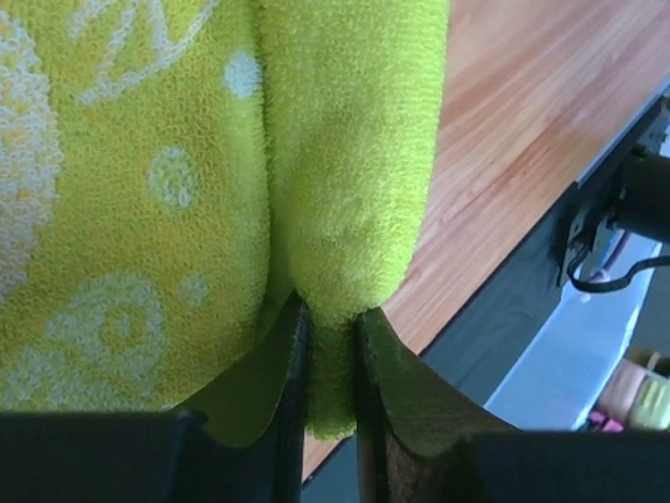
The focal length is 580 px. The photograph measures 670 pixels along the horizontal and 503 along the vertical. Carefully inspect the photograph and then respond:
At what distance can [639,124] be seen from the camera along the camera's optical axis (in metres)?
0.454

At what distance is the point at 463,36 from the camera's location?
0.691ft

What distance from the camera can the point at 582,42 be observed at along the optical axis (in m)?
0.304

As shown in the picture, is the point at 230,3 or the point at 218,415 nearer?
the point at 218,415

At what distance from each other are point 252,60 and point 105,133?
0.037 m

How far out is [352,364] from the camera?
13.1 centimetres

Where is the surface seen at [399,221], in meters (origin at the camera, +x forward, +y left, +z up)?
(0.129, -0.014, 0.007)

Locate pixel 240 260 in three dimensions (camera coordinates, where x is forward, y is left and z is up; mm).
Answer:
(148, 24, -2)

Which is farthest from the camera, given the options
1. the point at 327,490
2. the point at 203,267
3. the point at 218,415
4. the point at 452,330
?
the point at 452,330

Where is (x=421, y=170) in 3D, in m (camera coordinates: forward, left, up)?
(0.130, -0.019, 0.018)

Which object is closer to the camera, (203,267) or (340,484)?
(203,267)

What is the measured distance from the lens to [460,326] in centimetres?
32.0

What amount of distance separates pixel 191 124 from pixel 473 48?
0.133m

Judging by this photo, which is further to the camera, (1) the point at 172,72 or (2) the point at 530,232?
(2) the point at 530,232

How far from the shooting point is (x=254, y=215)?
14.5 centimetres

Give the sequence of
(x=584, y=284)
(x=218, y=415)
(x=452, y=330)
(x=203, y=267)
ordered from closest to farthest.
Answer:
(x=218, y=415) → (x=203, y=267) → (x=452, y=330) → (x=584, y=284)

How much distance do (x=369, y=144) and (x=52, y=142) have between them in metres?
0.063

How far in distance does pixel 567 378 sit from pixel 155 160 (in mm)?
593

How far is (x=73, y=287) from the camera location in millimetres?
123

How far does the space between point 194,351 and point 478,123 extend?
0.520ft

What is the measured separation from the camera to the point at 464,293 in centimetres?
31.1

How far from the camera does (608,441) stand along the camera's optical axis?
3.3 cm

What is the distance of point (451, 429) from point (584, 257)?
0.387m
